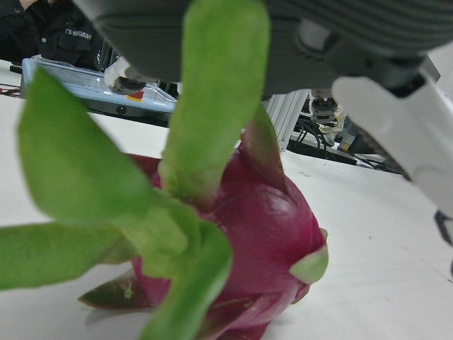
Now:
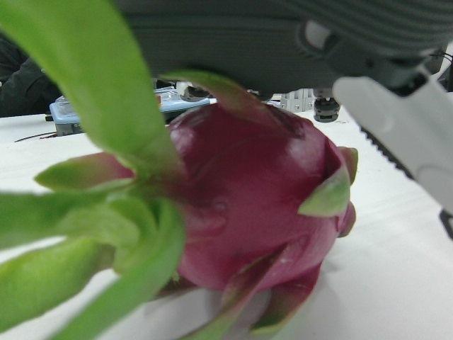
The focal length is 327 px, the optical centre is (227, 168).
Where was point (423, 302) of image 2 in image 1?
out of view
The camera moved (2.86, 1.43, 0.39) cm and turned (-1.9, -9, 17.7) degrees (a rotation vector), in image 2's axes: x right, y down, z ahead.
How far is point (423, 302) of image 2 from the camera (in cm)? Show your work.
In image 1: out of view, so can't triangulate
Estimated depth ≈ 17.8 cm
